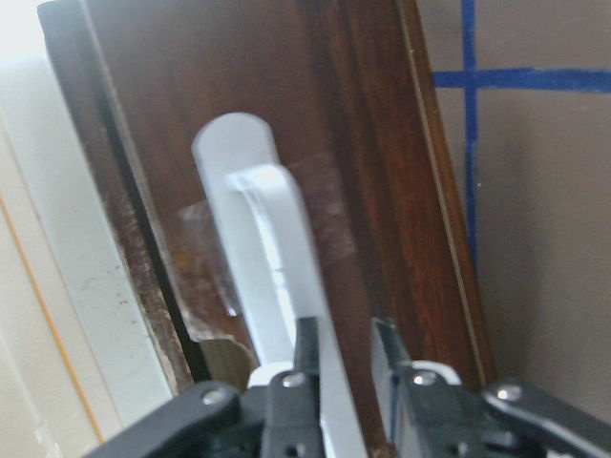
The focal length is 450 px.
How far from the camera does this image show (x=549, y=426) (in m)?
0.091

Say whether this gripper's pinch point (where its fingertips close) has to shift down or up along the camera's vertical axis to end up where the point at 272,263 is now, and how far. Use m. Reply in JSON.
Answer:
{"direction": "up", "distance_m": 0.026}

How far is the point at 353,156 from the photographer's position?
0.262 metres

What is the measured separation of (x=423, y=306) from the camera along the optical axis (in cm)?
28.7

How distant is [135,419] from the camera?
0.767 ft

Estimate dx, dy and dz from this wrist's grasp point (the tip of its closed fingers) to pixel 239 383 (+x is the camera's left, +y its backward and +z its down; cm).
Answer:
(5.2, -8.5, 4.7)

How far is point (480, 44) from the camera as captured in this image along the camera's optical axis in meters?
0.235

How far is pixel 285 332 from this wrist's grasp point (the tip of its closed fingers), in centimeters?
2.2

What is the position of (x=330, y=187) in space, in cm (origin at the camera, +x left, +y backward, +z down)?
(-1.0, -25.7, -2.3)

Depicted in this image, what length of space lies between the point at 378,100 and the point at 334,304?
124 mm

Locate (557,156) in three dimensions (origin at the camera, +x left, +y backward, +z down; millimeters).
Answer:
(-120, -219, -35)

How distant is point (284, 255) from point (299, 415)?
0.207 ft

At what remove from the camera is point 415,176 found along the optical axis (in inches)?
10.90

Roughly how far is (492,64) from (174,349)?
22.3 cm

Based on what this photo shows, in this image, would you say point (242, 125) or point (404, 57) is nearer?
point (242, 125)

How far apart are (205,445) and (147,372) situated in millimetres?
153

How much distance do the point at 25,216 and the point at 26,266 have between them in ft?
0.079

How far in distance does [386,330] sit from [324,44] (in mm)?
176

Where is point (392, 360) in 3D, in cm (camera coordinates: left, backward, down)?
(-2.2, -12.2, 3.6)

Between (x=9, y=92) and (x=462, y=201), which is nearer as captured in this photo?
(x=9, y=92)

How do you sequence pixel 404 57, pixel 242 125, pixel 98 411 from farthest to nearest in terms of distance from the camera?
1. pixel 404 57
2. pixel 98 411
3. pixel 242 125

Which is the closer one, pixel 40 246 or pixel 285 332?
pixel 285 332

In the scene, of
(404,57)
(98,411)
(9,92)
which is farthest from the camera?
(404,57)

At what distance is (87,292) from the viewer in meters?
0.222

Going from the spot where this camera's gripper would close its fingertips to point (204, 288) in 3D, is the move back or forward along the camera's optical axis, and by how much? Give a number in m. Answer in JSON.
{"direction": "forward", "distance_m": 0.072}

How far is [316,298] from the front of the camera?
148mm

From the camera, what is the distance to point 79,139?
0.212 m
